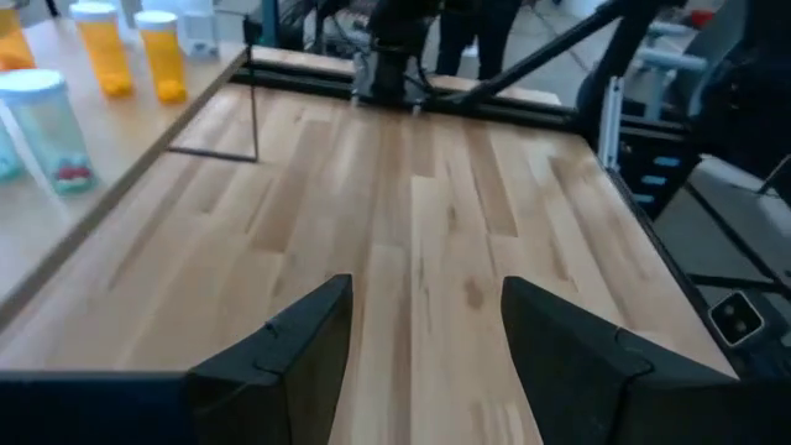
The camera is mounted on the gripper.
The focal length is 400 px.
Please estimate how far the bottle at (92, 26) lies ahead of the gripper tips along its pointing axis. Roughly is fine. 21 cm
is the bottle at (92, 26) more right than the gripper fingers no
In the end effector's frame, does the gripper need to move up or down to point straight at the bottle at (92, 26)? up
